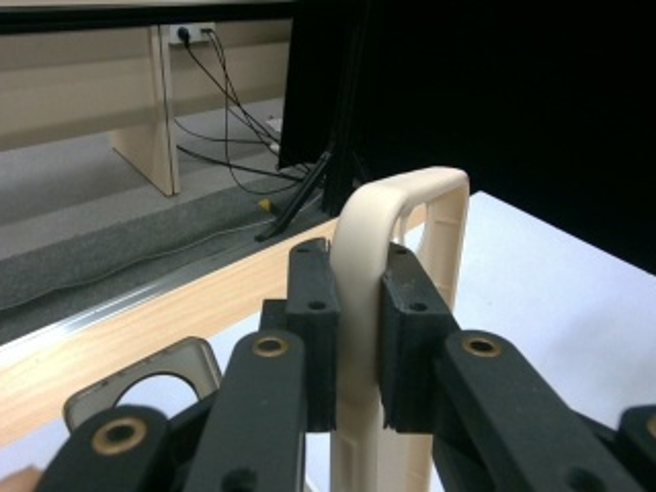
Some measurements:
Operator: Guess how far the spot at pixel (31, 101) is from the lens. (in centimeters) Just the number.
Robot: 128.2
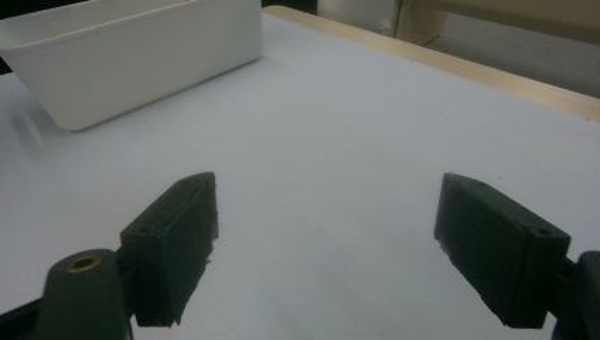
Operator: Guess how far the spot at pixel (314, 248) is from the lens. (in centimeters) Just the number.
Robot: 21.7
